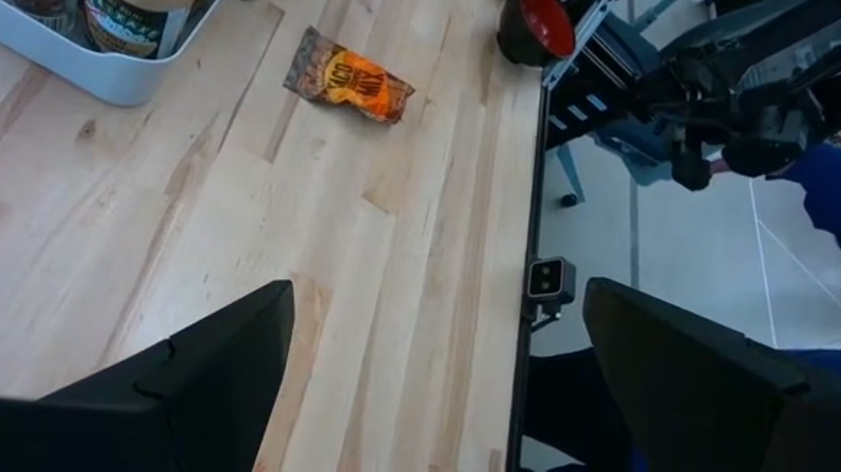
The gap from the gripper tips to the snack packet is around 15.3 inches.
